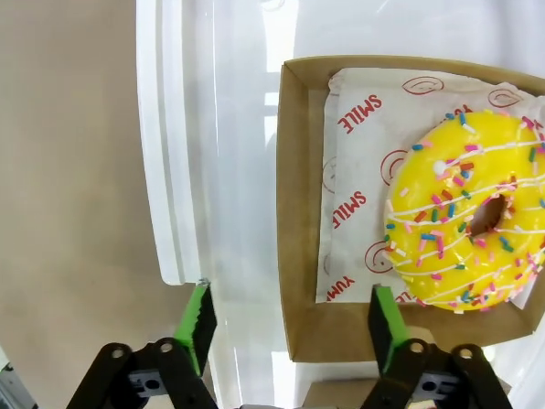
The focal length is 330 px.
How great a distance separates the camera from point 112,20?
0.14m

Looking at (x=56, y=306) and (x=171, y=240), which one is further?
(x=56, y=306)

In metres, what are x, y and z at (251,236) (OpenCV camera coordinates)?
(-0.010, 0.015, 0.158)

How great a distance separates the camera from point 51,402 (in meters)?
0.26

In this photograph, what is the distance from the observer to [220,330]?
178 mm

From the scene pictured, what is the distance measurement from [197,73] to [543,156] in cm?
14.8

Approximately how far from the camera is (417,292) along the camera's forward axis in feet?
0.43

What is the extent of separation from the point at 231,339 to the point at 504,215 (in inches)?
6.22

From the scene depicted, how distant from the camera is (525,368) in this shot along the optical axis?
0.596 ft

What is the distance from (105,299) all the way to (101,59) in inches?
5.81

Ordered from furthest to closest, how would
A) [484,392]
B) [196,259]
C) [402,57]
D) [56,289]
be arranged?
[56,289]
[196,259]
[402,57]
[484,392]

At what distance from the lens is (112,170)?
162mm

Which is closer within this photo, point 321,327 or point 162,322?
point 321,327

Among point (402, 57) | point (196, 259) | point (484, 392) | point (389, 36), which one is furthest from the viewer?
point (196, 259)

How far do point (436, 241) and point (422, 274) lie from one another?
1.7 cm

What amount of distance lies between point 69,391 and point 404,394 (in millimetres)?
316

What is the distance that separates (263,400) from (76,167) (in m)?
0.19

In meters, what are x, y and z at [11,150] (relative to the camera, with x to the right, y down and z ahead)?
(-0.167, -0.035, 0.163)

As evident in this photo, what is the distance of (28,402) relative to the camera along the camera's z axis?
6.052ft

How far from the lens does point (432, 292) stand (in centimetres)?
12.7

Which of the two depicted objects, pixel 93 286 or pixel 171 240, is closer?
pixel 171 240

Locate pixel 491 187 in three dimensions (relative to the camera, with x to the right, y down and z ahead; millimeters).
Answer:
(85, -7, 110)

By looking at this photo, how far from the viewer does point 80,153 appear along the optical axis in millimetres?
160
